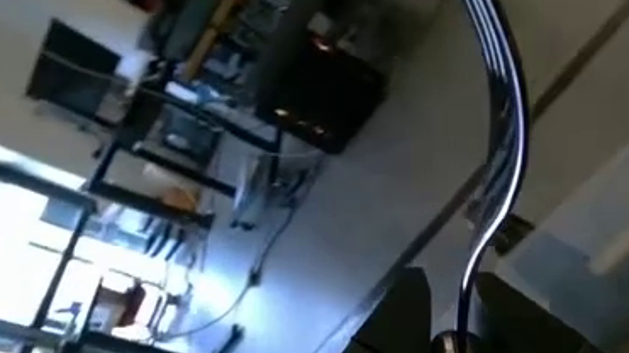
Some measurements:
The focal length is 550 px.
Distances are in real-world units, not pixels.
distance from the spot at 380,53 to the spot at 55,212?
=> 3.38m.
i need the depth for the spot at 51,253
=> 4.73m.
Find the distance between the spot at 182,341 and the camera.
=> 3.87m.
distance from camera to the spot at 55,212?
=> 5.06m.
Please give distance of the spot at 99,82 from the spot at 407,34.
=> 1.62m.
Estimate how far the spot at 182,341 lies from the spot at 29,231 in the physical scene.
=> 1.78m.
